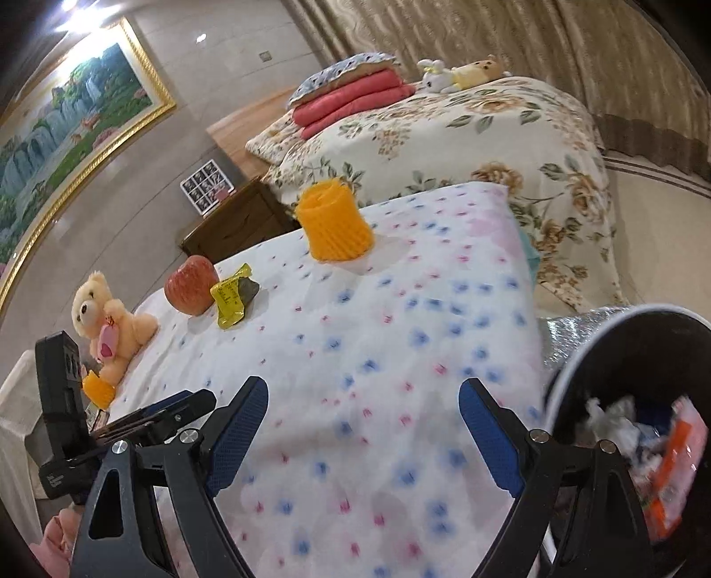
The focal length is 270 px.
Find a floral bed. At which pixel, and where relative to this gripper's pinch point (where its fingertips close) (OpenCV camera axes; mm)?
[444,133], offset (234, -522, 508)

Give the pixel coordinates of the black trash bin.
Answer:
[622,337]

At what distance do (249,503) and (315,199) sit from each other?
25.9cm

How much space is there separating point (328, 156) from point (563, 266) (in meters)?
0.930

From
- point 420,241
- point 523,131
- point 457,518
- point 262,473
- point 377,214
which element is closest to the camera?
point 457,518

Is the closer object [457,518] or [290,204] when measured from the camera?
[457,518]

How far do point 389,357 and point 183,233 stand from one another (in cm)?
167.2

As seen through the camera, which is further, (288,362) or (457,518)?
(288,362)

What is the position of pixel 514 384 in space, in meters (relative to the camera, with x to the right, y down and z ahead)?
(0.081, 0.042, 0.125)

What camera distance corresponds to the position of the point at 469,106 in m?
0.583

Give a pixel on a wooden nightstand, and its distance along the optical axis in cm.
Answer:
(235, 218), 122.5 cm

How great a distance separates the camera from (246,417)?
92 millimetres

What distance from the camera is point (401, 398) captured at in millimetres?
152

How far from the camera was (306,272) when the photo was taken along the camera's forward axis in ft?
0.974

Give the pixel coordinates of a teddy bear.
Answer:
(104,318)

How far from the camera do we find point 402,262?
0.769ft

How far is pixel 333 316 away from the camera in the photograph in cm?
22.7

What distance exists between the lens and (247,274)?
0.304m

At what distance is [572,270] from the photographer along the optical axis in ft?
1.929

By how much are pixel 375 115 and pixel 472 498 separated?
3.761 ft

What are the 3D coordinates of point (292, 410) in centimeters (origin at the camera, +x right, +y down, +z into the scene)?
(-4.8, 7.4, 17.8)
